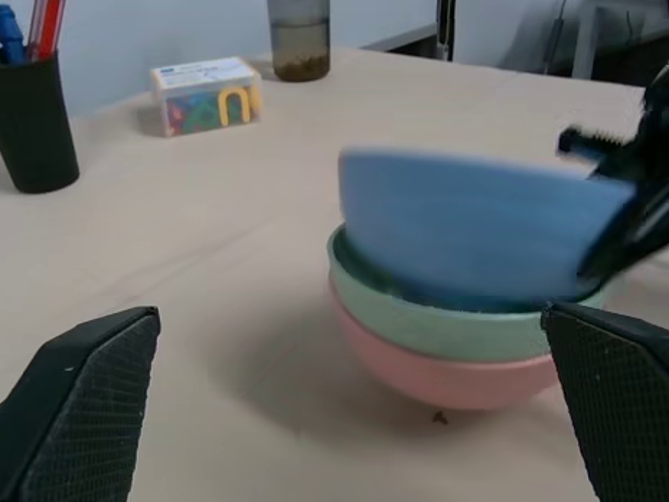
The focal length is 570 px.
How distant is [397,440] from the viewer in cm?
26.1

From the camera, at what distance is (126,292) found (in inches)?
14.81

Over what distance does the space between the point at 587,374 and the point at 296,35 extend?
0.712 m

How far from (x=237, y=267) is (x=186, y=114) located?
29.5 cm

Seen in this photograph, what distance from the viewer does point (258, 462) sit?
0.834 ft

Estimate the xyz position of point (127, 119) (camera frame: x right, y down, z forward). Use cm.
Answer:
(-25.4, -16.2, 69.5)

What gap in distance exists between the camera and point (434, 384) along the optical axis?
0.237m

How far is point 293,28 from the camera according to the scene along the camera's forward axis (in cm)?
72.8

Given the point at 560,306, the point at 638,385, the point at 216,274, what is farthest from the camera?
the point at 216,274

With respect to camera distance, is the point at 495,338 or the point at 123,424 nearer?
the point at 123,424

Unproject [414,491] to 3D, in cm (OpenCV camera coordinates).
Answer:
(3.4, 10.1, 23.8)

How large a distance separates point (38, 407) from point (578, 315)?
3.12 inches

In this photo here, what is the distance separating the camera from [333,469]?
24.9cm

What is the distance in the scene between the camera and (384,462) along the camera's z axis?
25.1 centimetres

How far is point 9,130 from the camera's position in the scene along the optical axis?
0.485 meters

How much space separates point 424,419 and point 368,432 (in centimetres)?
2.8

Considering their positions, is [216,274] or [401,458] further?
[216,274]

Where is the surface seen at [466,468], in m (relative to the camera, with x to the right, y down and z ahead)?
(0.057, 0.094, 0.247)

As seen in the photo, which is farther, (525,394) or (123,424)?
(525,394)

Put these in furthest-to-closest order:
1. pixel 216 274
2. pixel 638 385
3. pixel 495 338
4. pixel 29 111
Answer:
1. pixel 29 111
2. pixel 216 274
3. pixel 495 338
4. pixel 638 385

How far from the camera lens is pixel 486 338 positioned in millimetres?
217

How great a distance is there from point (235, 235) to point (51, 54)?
0.233 meters

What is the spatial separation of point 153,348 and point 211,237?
34.3 cm
